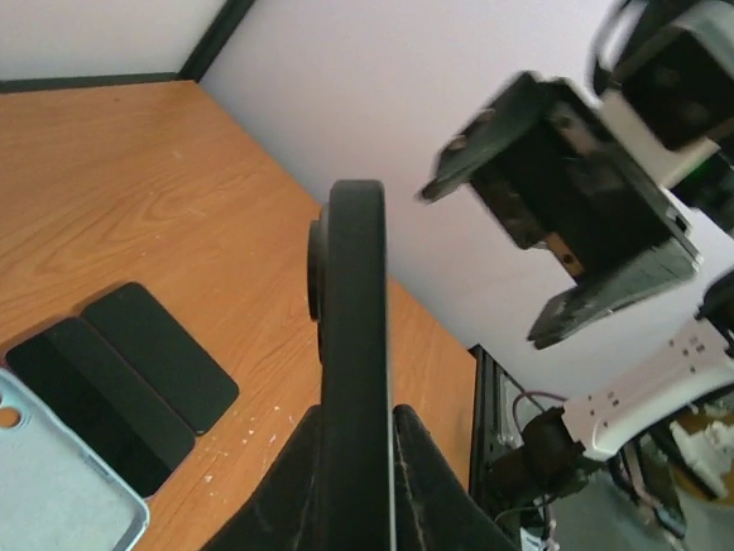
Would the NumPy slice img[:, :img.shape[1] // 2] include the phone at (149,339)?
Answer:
Yes
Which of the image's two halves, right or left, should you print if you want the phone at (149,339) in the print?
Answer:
Left
